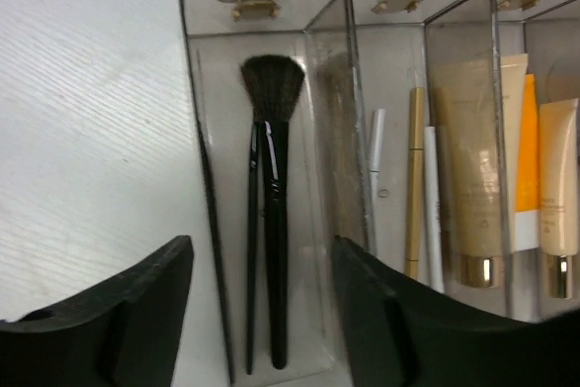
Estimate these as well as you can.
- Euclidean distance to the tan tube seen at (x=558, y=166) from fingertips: 21.1 cm
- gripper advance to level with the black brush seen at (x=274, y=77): 11.4 cm
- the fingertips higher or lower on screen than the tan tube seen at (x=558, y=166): lower
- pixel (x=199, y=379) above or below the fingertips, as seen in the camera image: below
